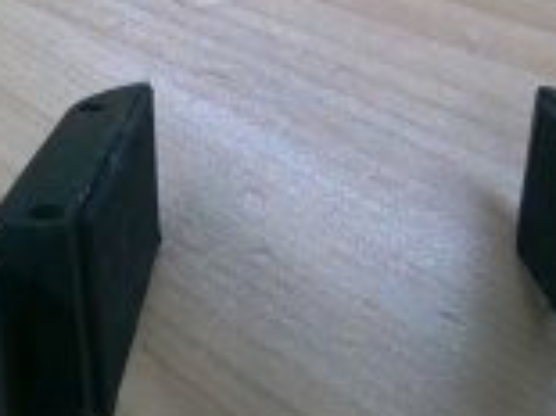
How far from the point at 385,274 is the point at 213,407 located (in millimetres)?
28

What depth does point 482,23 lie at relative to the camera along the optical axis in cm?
12.3

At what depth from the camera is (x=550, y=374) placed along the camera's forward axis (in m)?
0.102

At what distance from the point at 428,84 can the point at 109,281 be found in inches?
2.55

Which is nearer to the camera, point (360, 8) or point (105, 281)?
point (105, 281)

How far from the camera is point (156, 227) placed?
10.8 cm

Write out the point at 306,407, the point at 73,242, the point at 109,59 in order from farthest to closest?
1. the point at 109,59
2. the point at 306,407
3. the point at 73,242

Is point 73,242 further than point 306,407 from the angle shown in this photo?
No

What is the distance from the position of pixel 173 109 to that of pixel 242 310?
33mm

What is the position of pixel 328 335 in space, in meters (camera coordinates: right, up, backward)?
(0.007, -0.016, -0.104)

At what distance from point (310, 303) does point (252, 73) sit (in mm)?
37

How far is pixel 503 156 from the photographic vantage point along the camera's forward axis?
0.375ft

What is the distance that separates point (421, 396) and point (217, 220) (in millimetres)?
36

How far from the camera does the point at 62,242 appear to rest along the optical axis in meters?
0.066

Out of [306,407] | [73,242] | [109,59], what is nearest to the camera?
[73,242]

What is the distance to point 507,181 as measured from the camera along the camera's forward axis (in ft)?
0.370

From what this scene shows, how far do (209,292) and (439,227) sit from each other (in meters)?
0.033

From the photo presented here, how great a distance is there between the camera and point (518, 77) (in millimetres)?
120

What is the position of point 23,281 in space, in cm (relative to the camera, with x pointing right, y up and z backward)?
(-2.2, -0.6, -6.8)

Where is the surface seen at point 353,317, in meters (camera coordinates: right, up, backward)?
(0.010, -0.014, -0.105)

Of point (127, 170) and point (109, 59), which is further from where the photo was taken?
point (109, 59)

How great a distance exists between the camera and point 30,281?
0.223 ft

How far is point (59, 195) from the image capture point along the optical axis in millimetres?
70
